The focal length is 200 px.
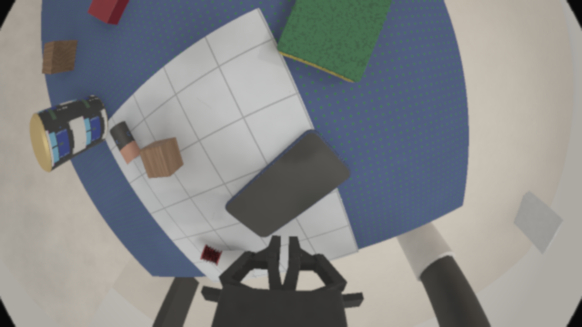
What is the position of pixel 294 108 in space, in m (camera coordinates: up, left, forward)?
(0.053, -0.003, 0.186)

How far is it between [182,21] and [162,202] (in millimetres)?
234

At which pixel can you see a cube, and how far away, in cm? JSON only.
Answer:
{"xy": [161, 158], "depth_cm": 17.4}

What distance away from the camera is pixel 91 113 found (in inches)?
6.14

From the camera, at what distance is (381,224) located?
0.809 ft

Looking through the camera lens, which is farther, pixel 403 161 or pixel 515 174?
pixel 515 174

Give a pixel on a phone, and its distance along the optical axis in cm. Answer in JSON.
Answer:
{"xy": [289, 184], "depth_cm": 21.1}

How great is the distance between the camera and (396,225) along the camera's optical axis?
24.8 cm

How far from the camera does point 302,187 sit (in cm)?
21.2

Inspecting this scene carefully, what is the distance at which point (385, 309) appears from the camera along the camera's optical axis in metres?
1.90

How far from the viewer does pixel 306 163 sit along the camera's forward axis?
0.657 ft

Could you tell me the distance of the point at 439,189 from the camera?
22.3 cm

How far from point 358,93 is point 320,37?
0.07 meters

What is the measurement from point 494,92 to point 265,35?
166.9 cm

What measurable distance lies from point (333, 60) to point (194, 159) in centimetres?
17.9

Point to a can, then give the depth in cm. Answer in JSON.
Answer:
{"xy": [79, 131], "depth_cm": 13.9}

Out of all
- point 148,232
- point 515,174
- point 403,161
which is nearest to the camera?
point 403,161

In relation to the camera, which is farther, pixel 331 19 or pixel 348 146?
pixel 348 146

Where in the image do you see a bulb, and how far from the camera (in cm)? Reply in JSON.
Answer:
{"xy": [223, 258], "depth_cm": 23.7}

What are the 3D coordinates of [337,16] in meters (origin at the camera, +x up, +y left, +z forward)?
(0.118, -0.038, 0.127)

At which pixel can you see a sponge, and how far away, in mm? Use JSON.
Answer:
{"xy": [334, 34], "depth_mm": 134}

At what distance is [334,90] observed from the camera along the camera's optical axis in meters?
0.18

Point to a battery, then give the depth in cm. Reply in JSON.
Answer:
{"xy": [125, 142], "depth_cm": 18.1}
